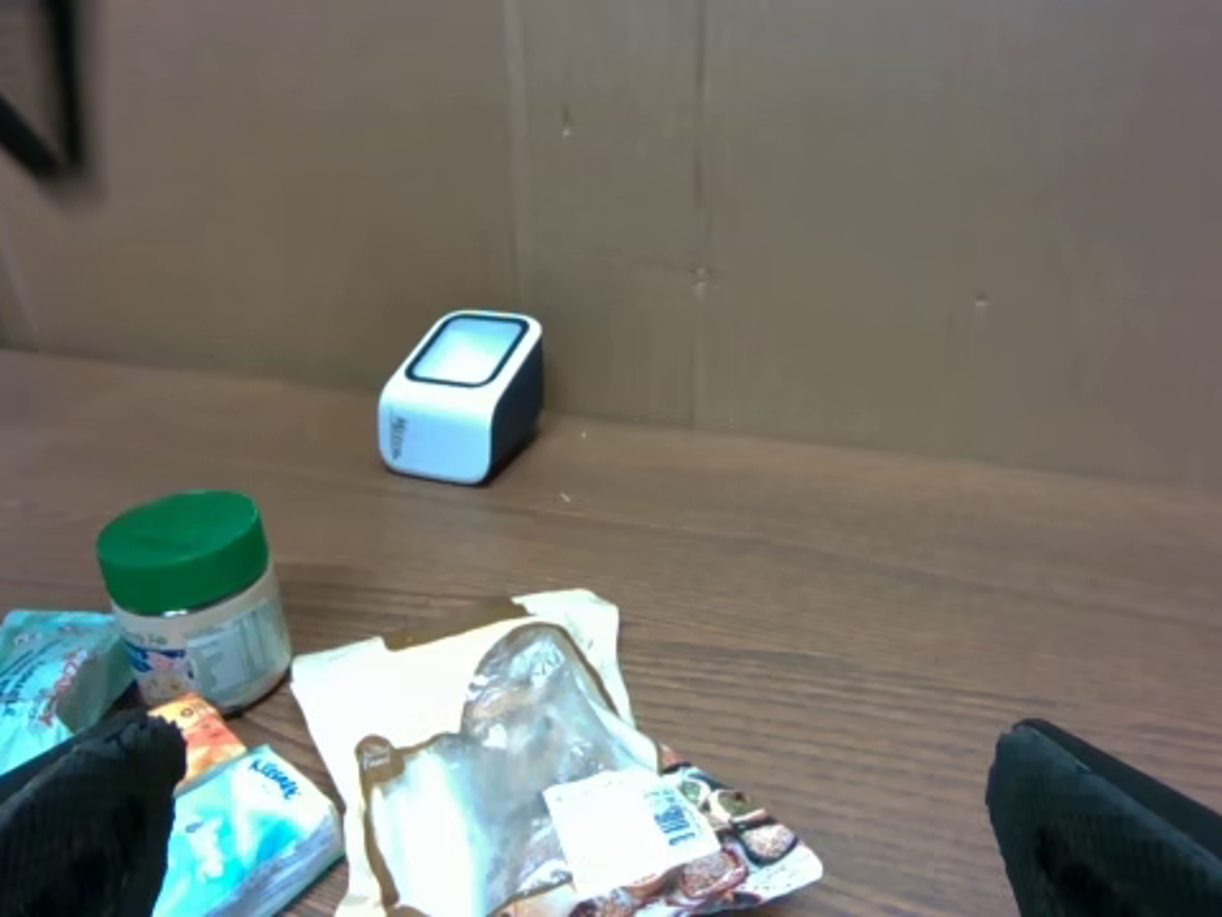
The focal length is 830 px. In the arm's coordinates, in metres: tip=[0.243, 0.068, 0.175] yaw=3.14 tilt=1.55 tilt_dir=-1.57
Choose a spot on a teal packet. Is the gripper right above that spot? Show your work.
Teal packet: pixel (57, 676)
Spot straight below the gripper: below the image
Gap right in the image ~ -0.230 m
Gap up in the image ~ 0.197 m
Image right, in the arm's axes = (cos(yaw), sin(yaw)) = (cos(3.14), sin(3.14)) = (-1.000, 0.002)
Image up, in the arm's axes = (-sin(yaw), cos(yaw)) = (-0.002, -1.000)
Move = gap right * image right + gap up * image up = -0.230 * (-1.000, 0.002) + 0.197 * (-0.002, -1.000) = (0.230, -0.197) m
Target = tip + move = (0.243, 0.068) + (0.230, -0.197) = (0.473, -0.129) m
Distance to move = sqrt(0.230**2 + (-0.197)**2) = 0.303 m
Lined up (within 0.02 m)? 0.303 >= 0.02, so no
